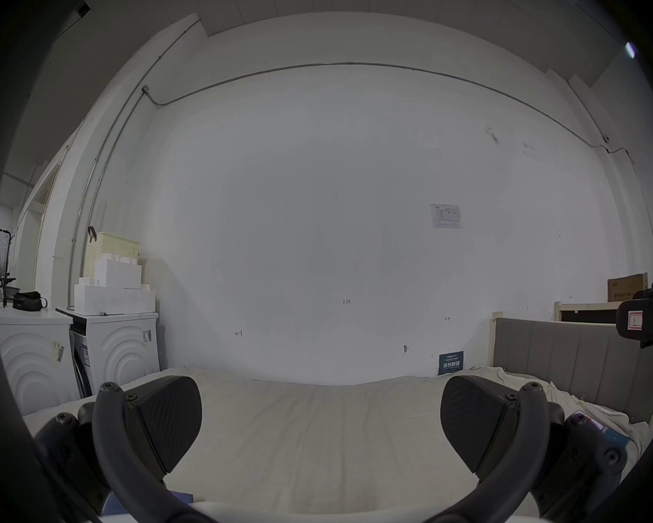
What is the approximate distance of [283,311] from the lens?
3.913ft

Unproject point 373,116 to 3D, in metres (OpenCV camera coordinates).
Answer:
(0.364, -1.103, 1.392)

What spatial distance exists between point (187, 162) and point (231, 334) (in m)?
1.422

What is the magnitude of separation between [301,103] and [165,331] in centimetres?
204.1

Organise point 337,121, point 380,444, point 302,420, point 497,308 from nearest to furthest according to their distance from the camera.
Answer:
point 380,444 < point 302,420 < point 497,308 < point 337,121

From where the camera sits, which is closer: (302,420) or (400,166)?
(302,420)

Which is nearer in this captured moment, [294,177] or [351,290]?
[351,290]

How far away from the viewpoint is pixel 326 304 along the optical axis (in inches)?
46.74

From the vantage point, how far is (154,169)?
4.803ft

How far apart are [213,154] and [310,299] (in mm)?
1350

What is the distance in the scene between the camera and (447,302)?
115.2 cm

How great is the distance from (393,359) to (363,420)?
1.708ft

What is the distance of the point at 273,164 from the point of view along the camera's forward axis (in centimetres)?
136.1

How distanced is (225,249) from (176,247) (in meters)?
0.437

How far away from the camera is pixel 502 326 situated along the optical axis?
0.948m

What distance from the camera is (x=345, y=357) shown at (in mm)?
1128

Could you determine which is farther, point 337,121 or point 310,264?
point 337,121

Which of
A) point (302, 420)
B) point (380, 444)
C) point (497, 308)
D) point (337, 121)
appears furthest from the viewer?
point (337, 121)

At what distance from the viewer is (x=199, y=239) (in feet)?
4.277

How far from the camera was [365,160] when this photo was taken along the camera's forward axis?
1328 millimetres

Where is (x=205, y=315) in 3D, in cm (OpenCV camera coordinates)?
(-77.3, 34.2, 121.3)

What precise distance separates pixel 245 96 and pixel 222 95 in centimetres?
31.3

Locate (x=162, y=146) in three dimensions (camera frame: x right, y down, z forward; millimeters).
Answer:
(-1571, -1146, 1506)
